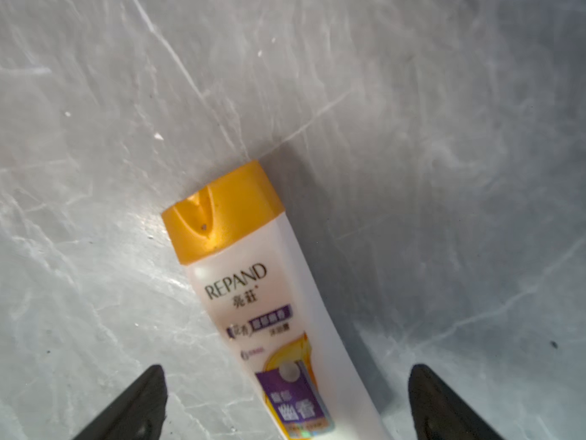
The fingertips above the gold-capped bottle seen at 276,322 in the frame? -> no
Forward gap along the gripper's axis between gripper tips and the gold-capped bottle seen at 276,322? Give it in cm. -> ~0.6 cm
